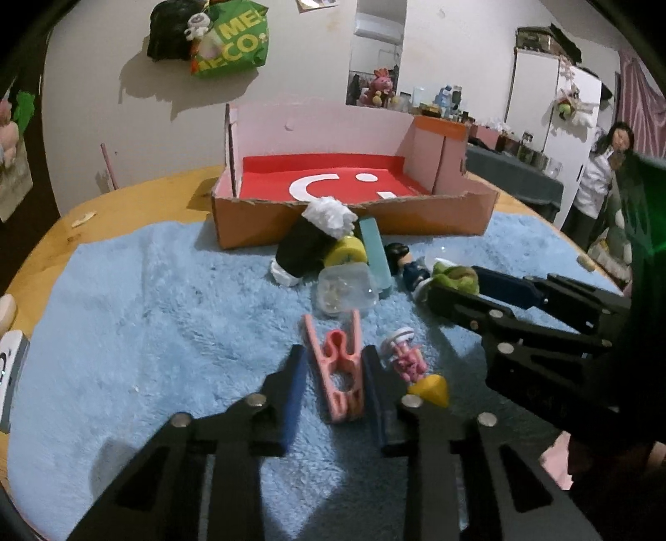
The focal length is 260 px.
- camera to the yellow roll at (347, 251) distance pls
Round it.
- 16 cm.
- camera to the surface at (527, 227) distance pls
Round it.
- 30 cm.
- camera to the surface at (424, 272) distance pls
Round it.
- 17 cm.
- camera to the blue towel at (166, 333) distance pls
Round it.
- 13 cm.
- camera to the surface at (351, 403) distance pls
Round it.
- 10 cm.
